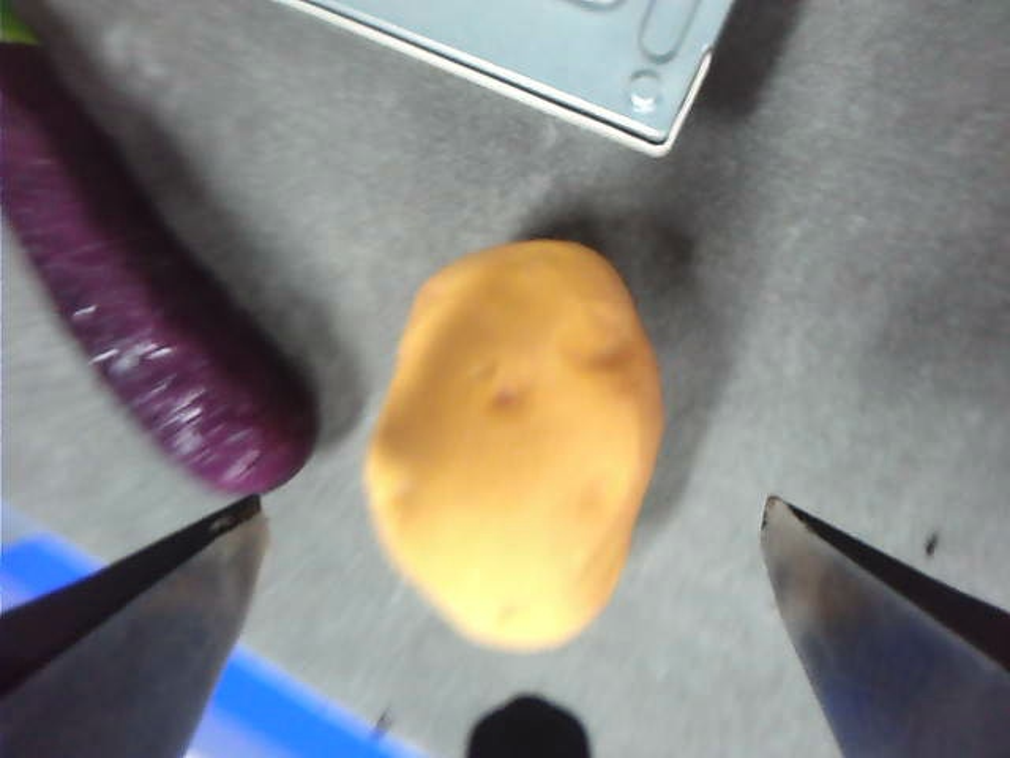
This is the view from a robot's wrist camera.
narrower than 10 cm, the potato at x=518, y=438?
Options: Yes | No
Yes
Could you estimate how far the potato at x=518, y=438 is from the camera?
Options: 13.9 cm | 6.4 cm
13.9 cm
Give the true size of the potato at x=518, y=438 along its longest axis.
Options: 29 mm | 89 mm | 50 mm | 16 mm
89 mm
